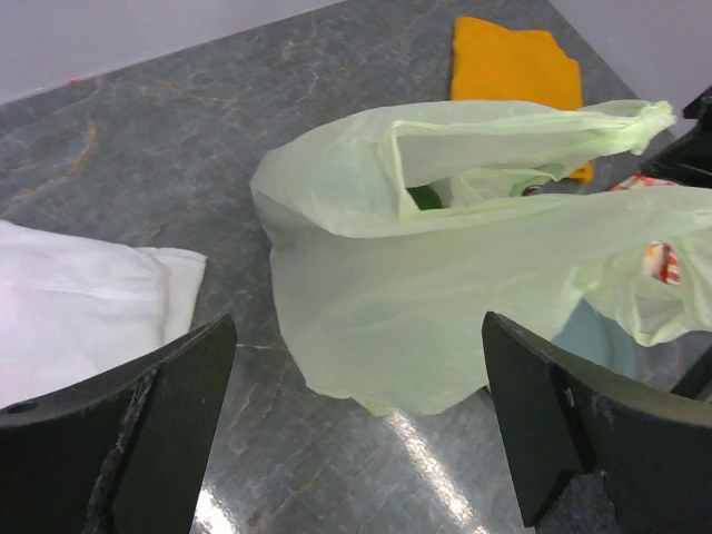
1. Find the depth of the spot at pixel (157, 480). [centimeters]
Its depth is about 9.3 centimeters.
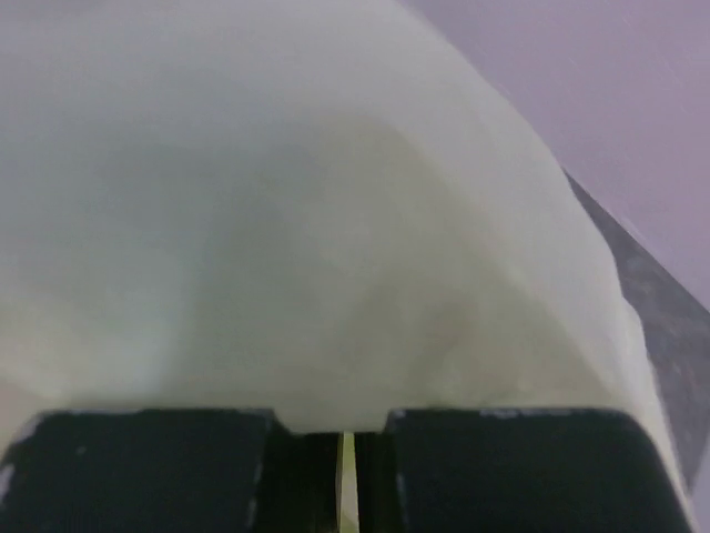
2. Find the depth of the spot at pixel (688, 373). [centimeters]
Its depth is about 44.6 centimeters.
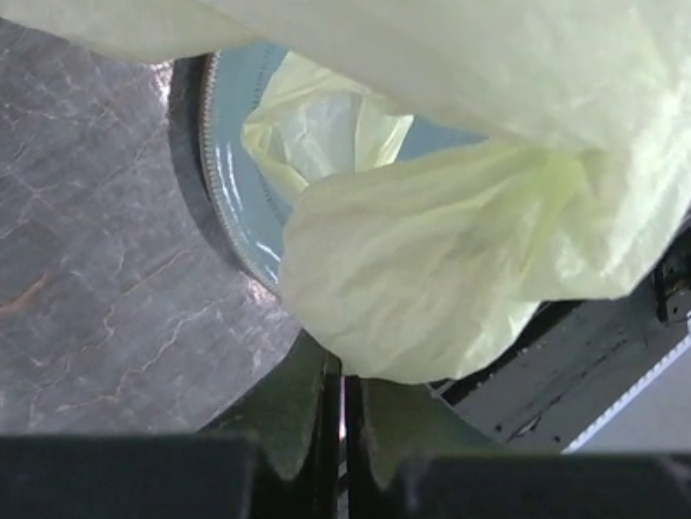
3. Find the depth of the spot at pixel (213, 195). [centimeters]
Its depth is about 30.8 centimeters.
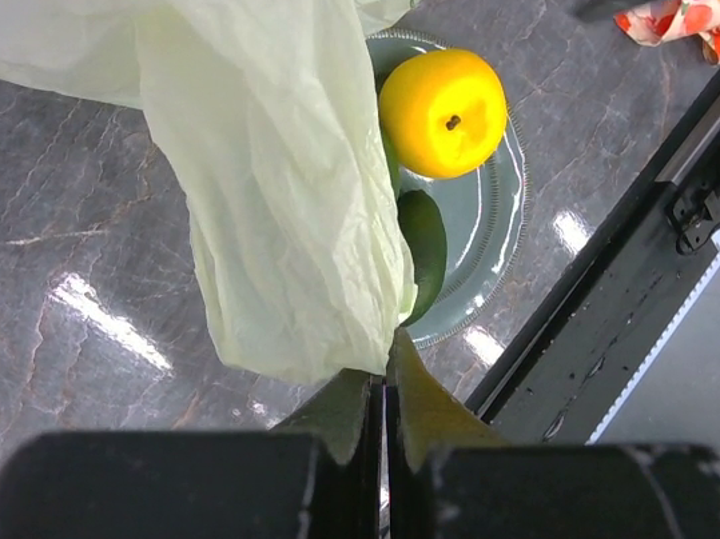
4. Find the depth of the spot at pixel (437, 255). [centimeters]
Its depth is about 33.1 centimeters.
